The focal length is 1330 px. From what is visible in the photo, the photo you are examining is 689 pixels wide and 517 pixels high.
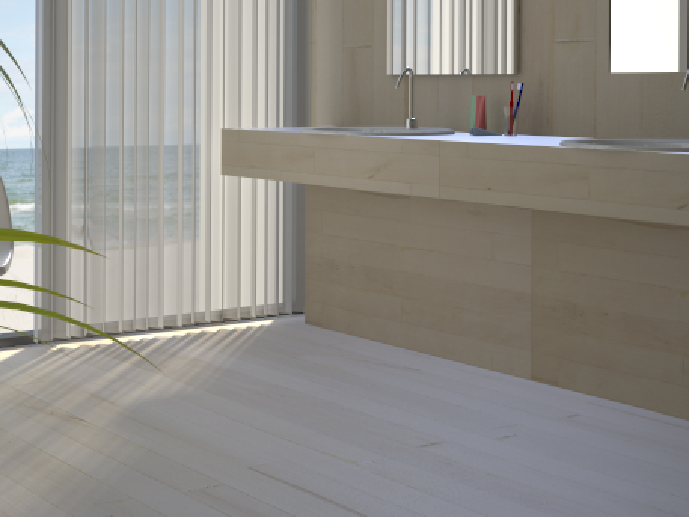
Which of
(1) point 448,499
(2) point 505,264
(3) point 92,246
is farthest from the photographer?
(3) point 92,246

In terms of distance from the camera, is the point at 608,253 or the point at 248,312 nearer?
the point at 608,253

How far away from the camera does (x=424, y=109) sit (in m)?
4.88

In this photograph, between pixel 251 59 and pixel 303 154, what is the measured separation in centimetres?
70

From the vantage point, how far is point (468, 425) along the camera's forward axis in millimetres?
3815

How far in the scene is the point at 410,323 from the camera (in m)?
4.83

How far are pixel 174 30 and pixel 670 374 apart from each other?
216cm

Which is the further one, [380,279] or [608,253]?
[380,279]

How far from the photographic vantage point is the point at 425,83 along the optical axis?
4.86 m

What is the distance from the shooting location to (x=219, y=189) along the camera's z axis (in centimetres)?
510

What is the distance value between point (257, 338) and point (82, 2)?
1394 mm

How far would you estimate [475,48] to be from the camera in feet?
15.1

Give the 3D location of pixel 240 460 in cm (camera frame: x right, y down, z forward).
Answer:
(-26, 50, 342)

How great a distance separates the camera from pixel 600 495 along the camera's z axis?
3.22 m

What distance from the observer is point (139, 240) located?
16.2ft

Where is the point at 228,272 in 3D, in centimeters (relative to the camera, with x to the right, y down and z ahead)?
(-45, 5, 521)

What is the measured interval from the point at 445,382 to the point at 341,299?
0.88 m

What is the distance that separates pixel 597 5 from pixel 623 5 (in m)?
0.10

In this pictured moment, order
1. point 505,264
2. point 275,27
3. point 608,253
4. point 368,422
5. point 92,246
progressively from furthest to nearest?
point 275,27 > point 92,246 > point 505,264 > point 608,253 > point 368,422

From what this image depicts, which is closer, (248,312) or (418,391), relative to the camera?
(418,391)

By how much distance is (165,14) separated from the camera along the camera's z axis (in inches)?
193

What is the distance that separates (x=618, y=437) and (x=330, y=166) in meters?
1.33

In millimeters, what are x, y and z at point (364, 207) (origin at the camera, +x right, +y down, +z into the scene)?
(72, -191, 4988)
